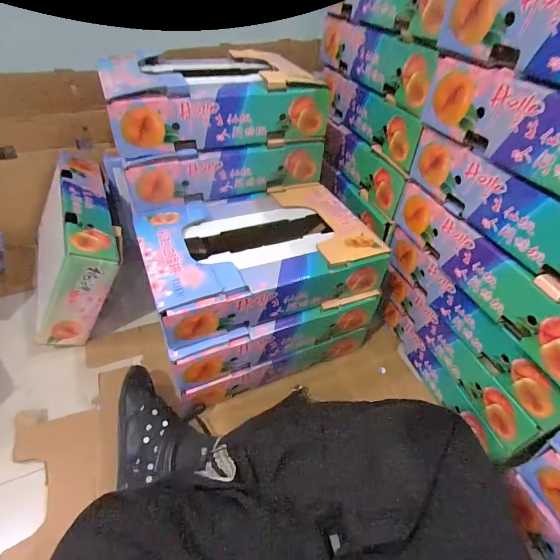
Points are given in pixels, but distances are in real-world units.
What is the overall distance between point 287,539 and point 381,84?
75.2 cm

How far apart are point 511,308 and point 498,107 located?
0.263 m

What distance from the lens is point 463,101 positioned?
46.8 cm

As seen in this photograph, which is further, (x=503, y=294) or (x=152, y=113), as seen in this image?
(x=152, y=113)

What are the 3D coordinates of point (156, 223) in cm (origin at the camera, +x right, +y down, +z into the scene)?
(-22.0, -10.0, 61.5)

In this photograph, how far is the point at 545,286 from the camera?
16.94 inches

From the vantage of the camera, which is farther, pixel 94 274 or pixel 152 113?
pixel 94 274

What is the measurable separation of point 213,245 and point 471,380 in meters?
0.550

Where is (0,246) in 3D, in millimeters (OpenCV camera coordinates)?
(-686, -81, 849)

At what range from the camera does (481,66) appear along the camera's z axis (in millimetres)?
440

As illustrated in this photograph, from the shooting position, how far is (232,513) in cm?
46.1

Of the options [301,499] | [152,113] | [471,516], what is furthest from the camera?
[152,113]

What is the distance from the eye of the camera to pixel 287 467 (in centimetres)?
51.1

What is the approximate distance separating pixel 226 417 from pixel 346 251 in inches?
15.63

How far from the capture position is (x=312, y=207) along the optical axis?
691 mm

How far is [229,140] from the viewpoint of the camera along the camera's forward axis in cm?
63.7

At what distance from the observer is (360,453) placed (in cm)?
51.3

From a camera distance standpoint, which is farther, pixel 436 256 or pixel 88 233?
pixel 88 233

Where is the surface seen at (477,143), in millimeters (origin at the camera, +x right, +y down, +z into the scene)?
(265, -183, 465)

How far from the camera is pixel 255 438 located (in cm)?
55.9

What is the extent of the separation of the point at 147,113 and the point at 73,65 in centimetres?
101.5

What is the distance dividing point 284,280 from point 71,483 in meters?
0.484

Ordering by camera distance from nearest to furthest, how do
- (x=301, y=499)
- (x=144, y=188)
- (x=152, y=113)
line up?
(x=301, y=499) → (x=152, y=113) → (x=144, y=188)
